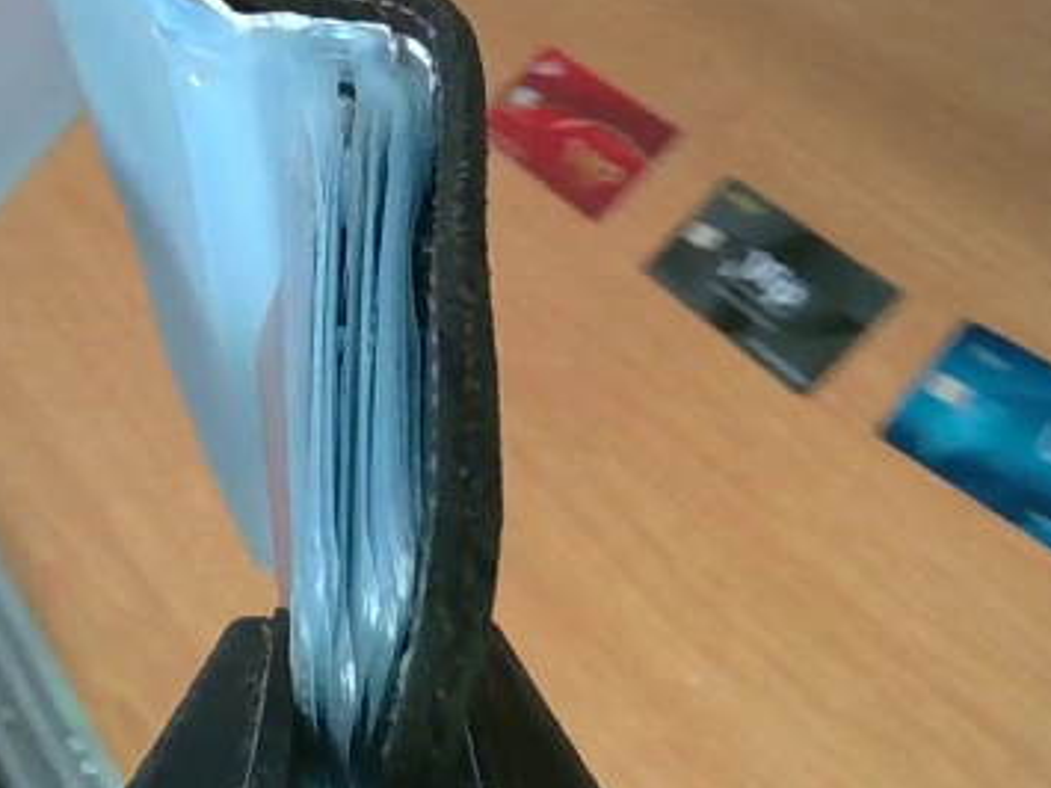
Checking the black card at <786, 291> against the red card at <587, 140>, the one with less depth is the black card.
Based on the photo, the length of the black card at <786, 291> is estimated at three inches.
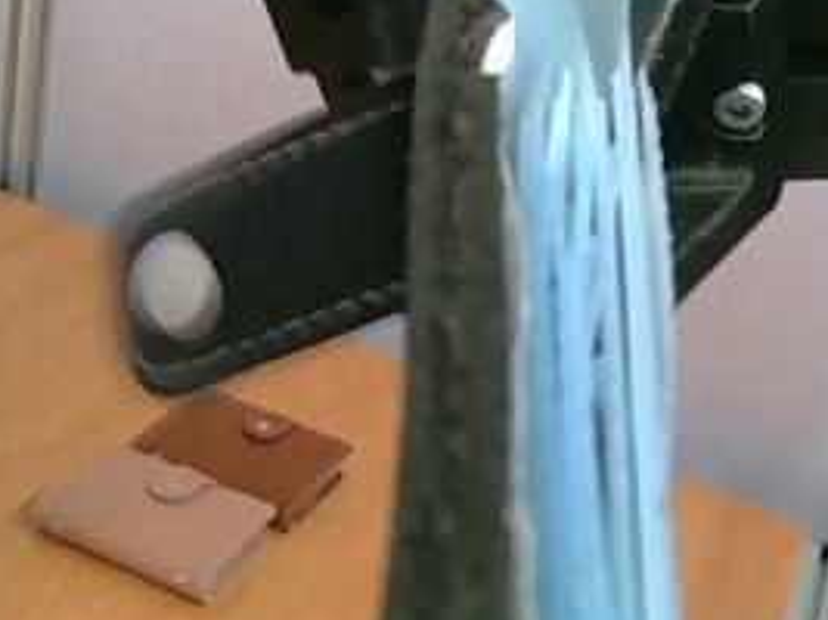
Based on the photo, the length of the card holder at <141, 513> is estimated at four inches.
